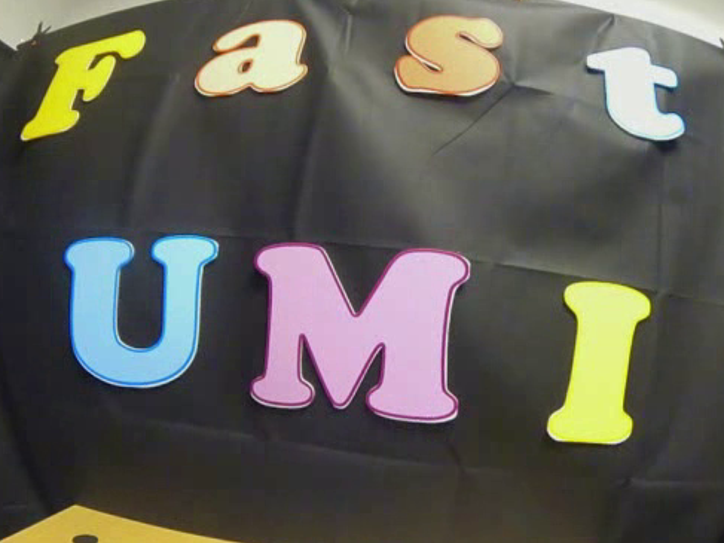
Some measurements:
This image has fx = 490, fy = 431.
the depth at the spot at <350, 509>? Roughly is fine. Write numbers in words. Seven hundred sixty-nine millimetres.
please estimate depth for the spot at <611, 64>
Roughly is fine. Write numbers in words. Eight hundred fifty-four millimetres.
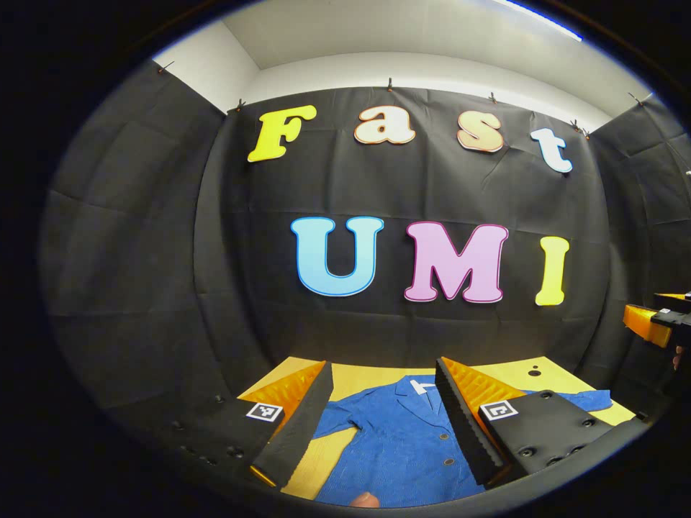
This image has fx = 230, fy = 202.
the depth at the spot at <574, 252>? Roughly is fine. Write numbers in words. Five hundred eighty-eight millimetres.
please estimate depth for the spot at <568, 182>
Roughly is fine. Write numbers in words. Five hundred seventy-four millimetres.
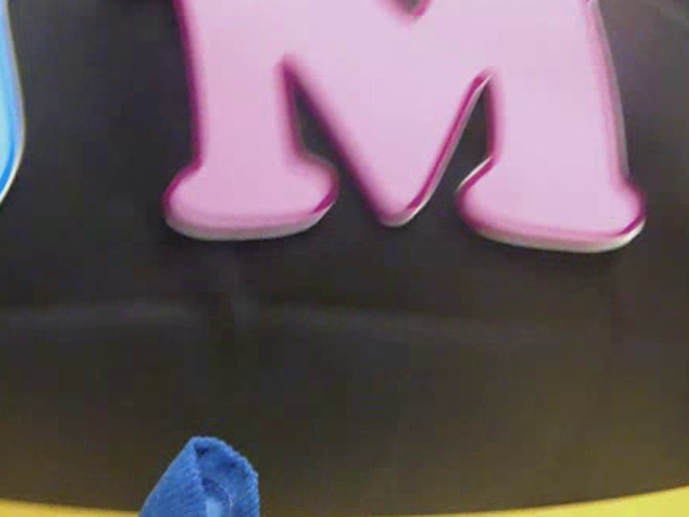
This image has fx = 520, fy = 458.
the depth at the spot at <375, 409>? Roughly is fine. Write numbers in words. Four hundred thirty-two millimetres.
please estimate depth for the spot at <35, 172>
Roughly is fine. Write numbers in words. Three hundred forty-one millimetres.
